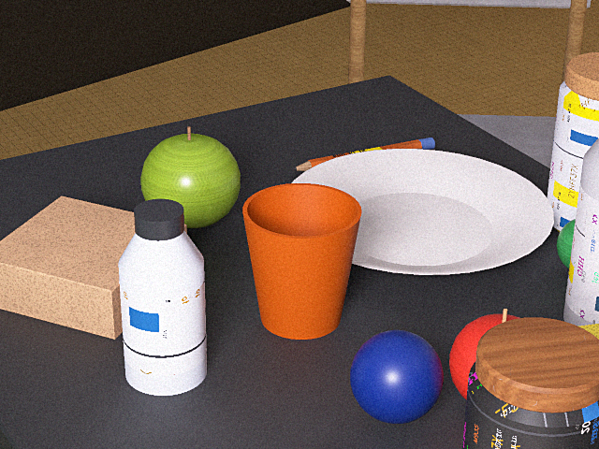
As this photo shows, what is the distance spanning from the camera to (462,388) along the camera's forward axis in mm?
787

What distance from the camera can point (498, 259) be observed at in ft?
3.074

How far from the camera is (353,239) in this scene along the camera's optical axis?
0.849 metres

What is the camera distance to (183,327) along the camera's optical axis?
2.614 ft

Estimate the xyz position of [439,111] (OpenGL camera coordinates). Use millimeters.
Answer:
(132, 106, -1216)

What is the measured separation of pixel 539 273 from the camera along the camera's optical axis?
0.953 meters

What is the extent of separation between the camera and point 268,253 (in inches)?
33.02

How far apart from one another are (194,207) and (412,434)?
277mm

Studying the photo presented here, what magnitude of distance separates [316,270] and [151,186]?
0.635 feet

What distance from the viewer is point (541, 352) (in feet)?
2.177

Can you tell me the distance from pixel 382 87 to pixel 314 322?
45.3 cm

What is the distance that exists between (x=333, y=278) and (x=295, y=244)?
0.042 meters

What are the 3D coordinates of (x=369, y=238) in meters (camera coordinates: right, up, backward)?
(0.053, -0.010, -0.990)

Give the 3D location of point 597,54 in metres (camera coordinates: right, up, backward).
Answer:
(0.227, 0.129, -0.981)

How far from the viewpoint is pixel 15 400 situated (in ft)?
2.657

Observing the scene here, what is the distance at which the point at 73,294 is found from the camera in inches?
34.15

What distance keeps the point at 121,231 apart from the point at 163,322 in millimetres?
151
